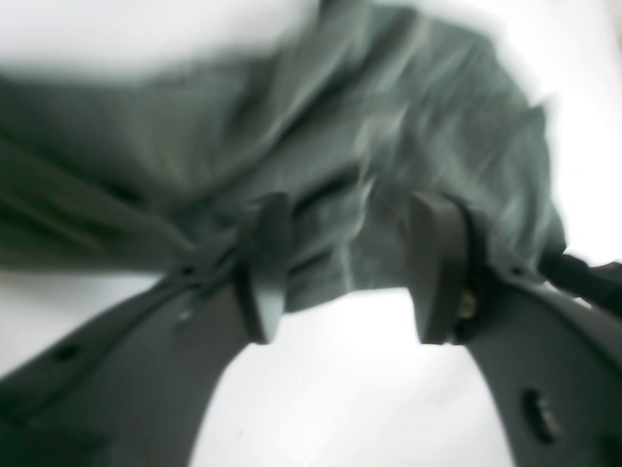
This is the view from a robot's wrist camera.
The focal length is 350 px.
What's the distance from my viewpoint to pixel (285, 388)? -> 7.4 inches
How much extra depth does pixel (69, 20) have over pixel (74, 296)? -> 1.2 inches
Which is the far one, pixel (470, 296) or pixel (311, 362)? -> Pixel (311, 362)
